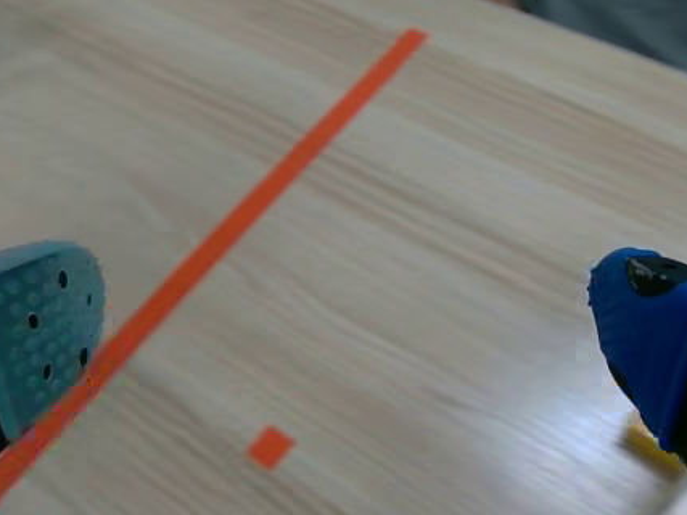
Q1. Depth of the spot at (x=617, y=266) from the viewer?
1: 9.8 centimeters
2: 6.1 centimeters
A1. 1

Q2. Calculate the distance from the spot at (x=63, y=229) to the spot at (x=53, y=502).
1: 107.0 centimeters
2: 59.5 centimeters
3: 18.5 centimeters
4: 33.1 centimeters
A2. 3

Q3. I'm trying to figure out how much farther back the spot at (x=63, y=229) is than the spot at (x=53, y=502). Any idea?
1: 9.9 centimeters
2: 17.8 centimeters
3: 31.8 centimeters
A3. 1

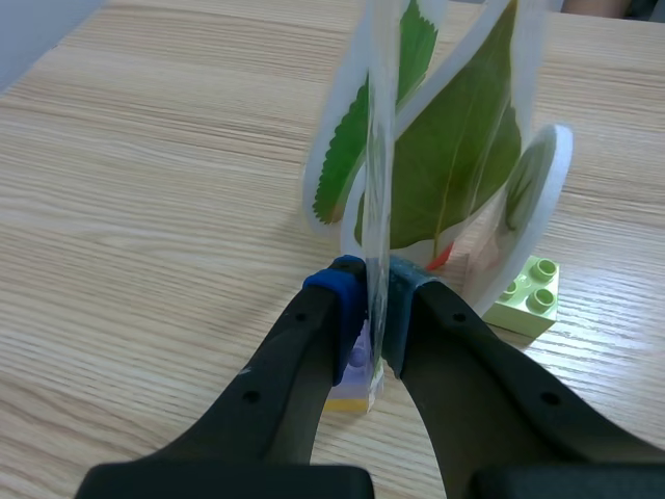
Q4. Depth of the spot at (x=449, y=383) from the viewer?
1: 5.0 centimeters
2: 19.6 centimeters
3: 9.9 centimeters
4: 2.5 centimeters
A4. 3

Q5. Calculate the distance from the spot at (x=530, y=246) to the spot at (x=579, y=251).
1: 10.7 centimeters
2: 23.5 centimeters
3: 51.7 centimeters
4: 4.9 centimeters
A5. 1

